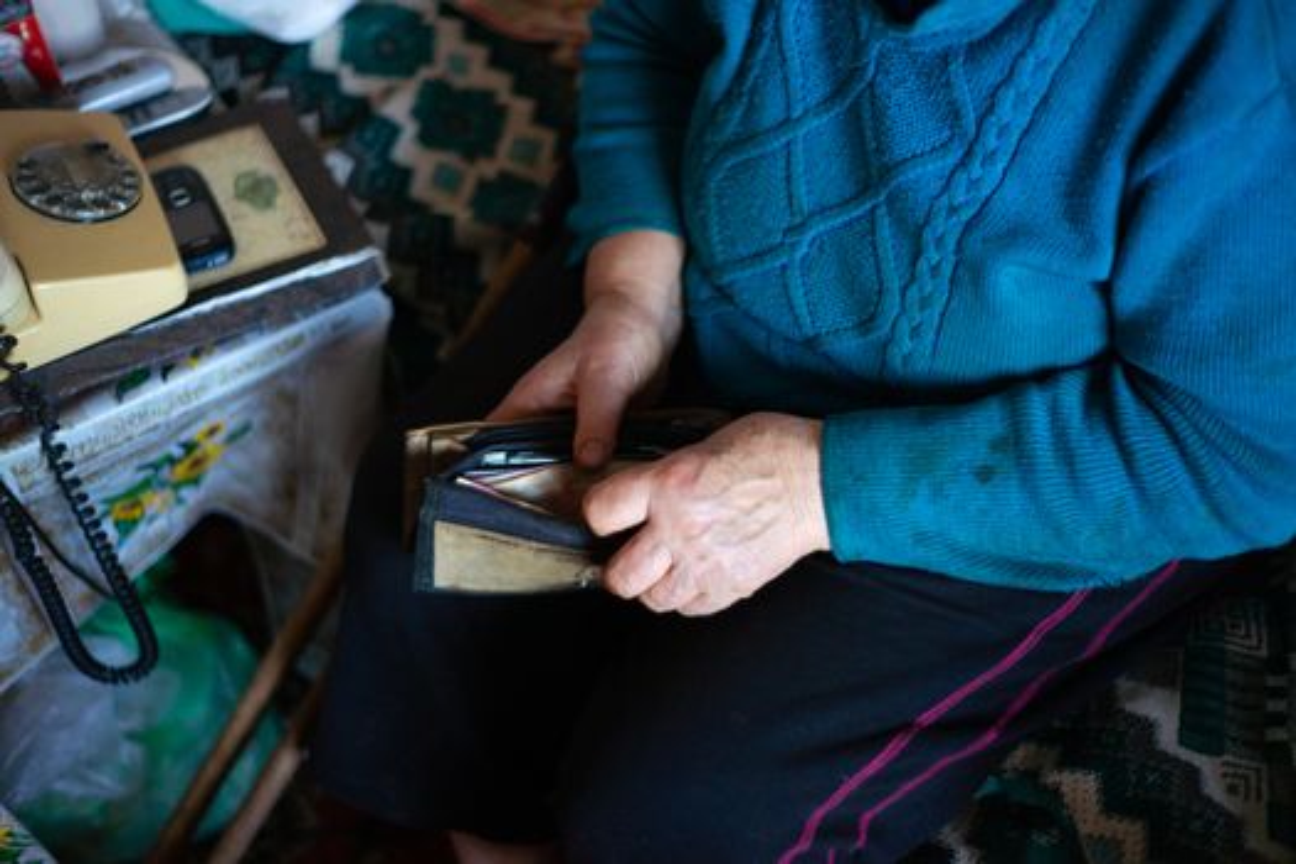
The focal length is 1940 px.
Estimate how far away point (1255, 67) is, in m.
0.827
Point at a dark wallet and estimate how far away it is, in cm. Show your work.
Pixel: (519, 499)
Endpoints: (406, 539), (724, 420)
Size in the image = √((724 − 406)² + (539 − 420)²) = 340 px
Actual size ≈ 17.0 cm
Distance = focal length × actual size / size in the image = 1940 × 17.0 / 340 = 97.0 cm
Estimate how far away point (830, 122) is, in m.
0.956
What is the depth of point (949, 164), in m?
0.912
